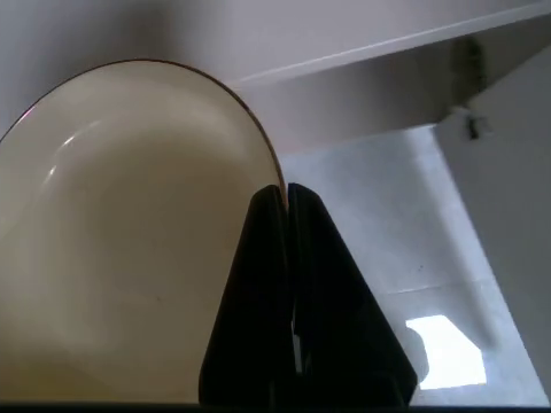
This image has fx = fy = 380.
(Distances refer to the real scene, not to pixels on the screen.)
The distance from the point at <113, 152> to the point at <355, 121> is 392 millimetres.
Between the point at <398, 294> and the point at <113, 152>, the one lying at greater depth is the point at <398, 294>.
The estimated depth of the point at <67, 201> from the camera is 183 millimetres.
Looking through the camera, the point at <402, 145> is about 586 millimetres away.
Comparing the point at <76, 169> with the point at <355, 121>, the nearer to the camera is the point at <76, 169>.
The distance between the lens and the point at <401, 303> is 579 millimetres.
